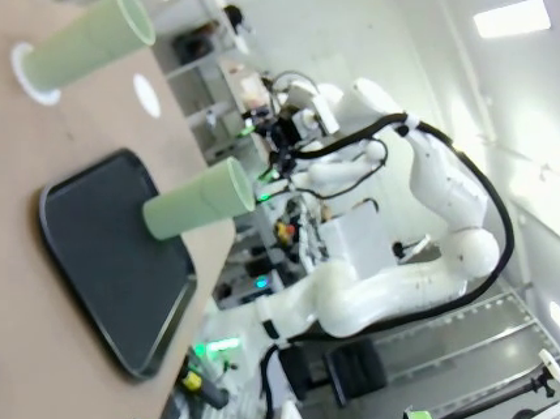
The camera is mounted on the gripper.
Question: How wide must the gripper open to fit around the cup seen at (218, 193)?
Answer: Looks like 6.9cm.

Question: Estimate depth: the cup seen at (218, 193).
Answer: 68.5cm.

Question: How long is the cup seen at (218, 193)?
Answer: It measures roughly 17.2cm.

